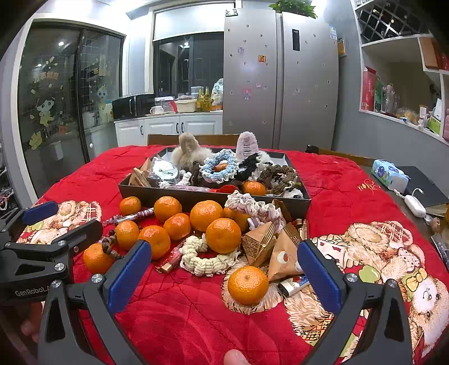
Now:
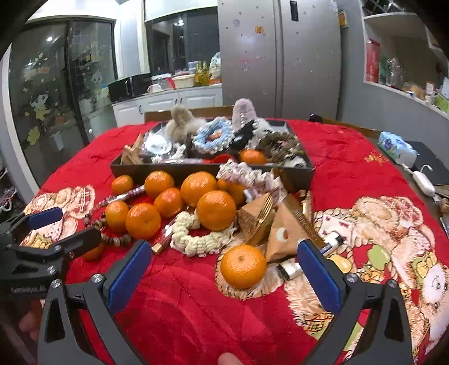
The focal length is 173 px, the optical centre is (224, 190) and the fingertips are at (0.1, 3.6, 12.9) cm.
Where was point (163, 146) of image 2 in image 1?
[170, 172]
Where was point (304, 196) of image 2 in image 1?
[300, 224]
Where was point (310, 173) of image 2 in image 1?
[306, 203]
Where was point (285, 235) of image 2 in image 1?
[285, 257]
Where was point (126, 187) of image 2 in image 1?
[134, 208]
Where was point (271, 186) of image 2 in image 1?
[273, 216]
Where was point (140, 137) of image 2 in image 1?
[148, 161]
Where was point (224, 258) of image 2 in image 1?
[231, 278]
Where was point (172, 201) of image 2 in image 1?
[182, 225]
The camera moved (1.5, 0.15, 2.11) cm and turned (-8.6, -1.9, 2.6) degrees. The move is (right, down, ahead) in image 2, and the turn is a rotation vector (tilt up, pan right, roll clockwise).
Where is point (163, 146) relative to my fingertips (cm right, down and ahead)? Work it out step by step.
In image 1: (170, 172)
Lens distortion: too large to triangulate
Depth by eye ≈ 29.8 cm
Right of the camera ≈ -11.1 cm
Down from the camera ≈ -8.0 cm
Offset = (right, down, depth) - fingertips = (-11.1, -8.0, 29.8) - (0.1, 3.6, 12.9) = (-11.2, -11.6, 16.9) cm
Would closing now pinch that exact spot? no
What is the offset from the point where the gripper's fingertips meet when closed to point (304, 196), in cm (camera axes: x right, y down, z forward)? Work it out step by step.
In image 1: (300, 224)
Lens distortion: small
Corrected for the turn = (300, 224) rotated by (8.6, 1.9, -2.6) degrees = (307, 194)
Parallax in x = 307 - 304 = 3 px, too small to triangulate
Depth by eye ≈ 20.7 cm
Right of the camera ≈ 10.3 cm
Down from the camera ≈ 0.7 cm
Offset = (right, down, depth) - fingertips = (10.3, 0.7, 20.7) - (0.1, 3.6, 12.9) = (10.2, -2.9, 7.8) cm
Would closing now pinch that exact spot? no
